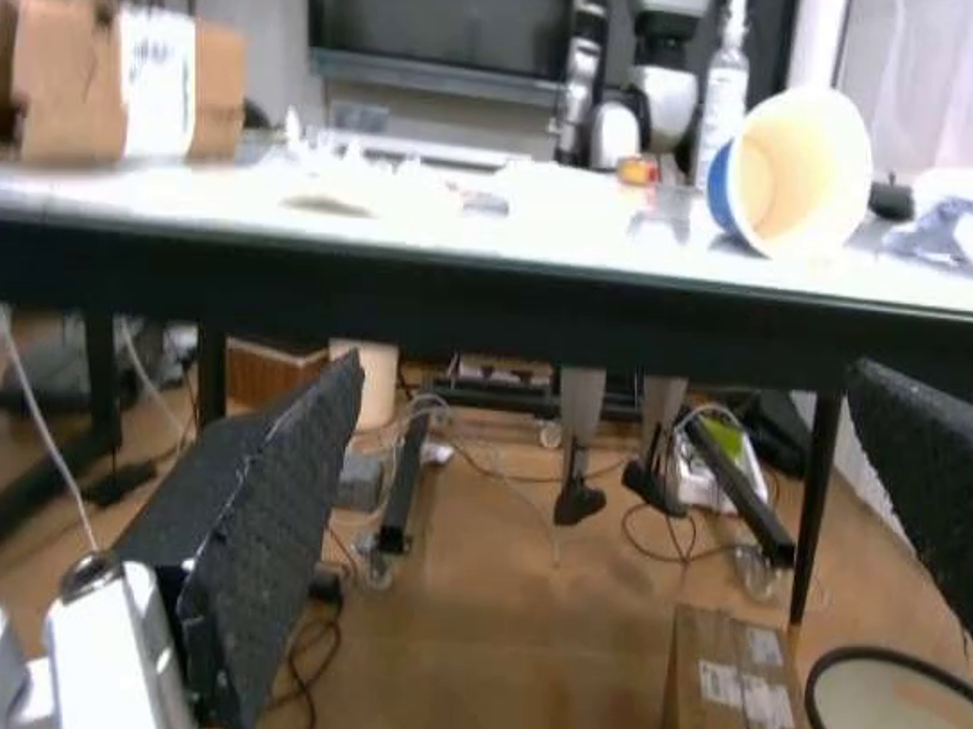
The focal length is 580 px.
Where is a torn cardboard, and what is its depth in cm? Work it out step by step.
Position in the image: (734, 701)
Endpoints: (668, 679), (795, 679)
Size in pixels = 795 - 668 = 127 px
Actual size ≈ 21.5 cm
Distance from the camera = focal length * actual size / size in pixels = 580 * 21.5 / 127 = 98.2 cm
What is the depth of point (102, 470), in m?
1.61
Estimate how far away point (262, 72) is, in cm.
247.9
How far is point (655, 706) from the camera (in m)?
1.18
